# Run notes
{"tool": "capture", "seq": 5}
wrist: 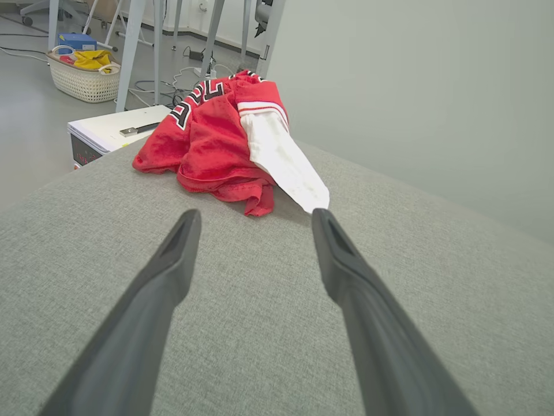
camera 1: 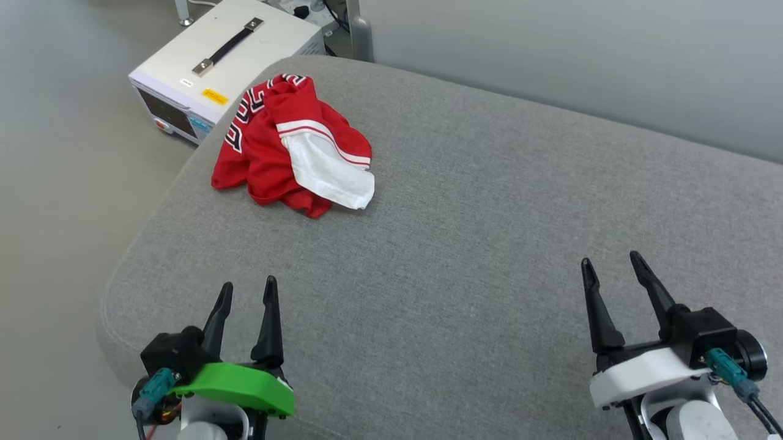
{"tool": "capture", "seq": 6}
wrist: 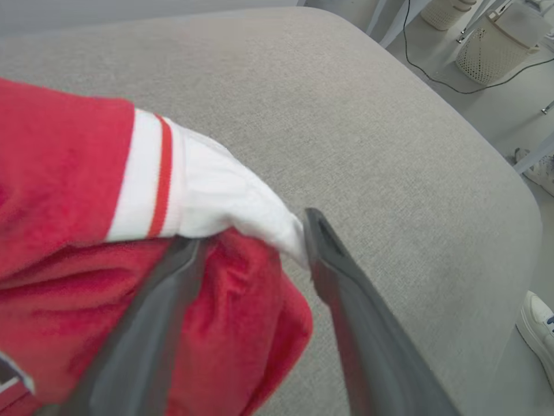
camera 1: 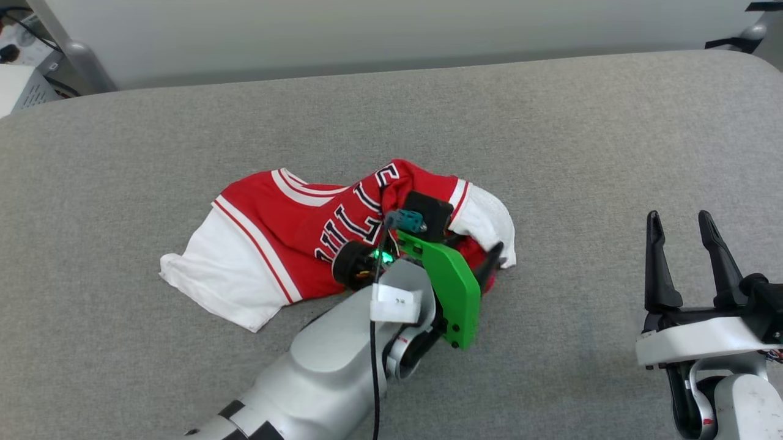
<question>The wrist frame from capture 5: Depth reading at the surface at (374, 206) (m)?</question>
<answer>~0.374 m</answer>
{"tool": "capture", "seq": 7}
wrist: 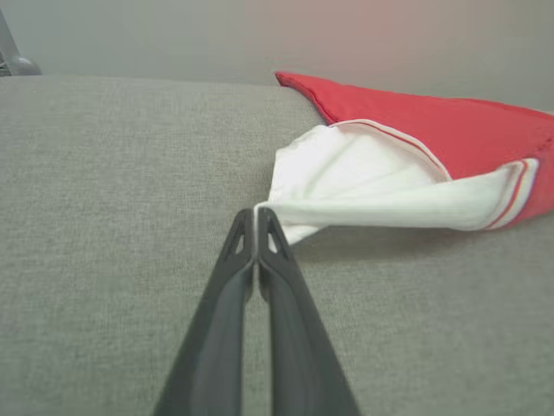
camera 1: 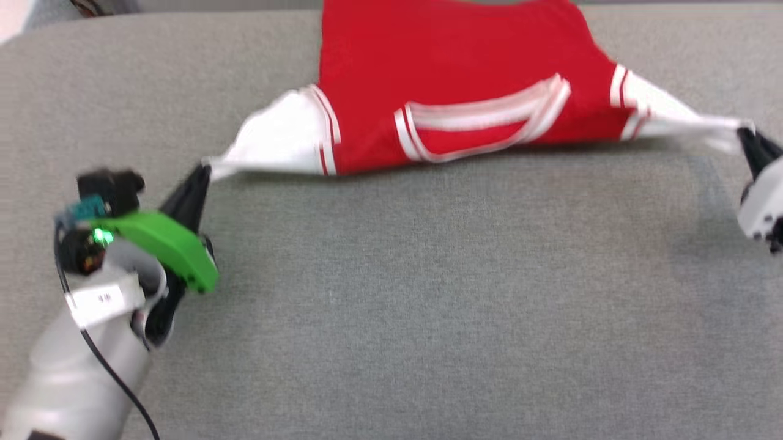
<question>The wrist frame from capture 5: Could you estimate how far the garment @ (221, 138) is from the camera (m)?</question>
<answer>~0.281 m</answer>
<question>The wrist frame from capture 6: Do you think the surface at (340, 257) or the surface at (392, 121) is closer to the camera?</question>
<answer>the surface at (340, 257)</answer>
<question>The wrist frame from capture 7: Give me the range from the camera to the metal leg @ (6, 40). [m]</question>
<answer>~0.368 m</answer>
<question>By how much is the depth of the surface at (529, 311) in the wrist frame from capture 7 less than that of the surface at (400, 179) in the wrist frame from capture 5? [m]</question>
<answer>0.546 m</answer>
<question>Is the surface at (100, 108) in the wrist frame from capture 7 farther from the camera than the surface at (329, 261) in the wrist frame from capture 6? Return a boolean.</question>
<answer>true</answer>
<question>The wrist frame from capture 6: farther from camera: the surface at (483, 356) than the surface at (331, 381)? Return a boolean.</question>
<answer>true</answer>
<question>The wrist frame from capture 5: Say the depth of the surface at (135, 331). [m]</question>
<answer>~0.062 m</answer>
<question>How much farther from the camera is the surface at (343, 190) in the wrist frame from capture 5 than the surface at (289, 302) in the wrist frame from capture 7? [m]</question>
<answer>0.316 m</answer>
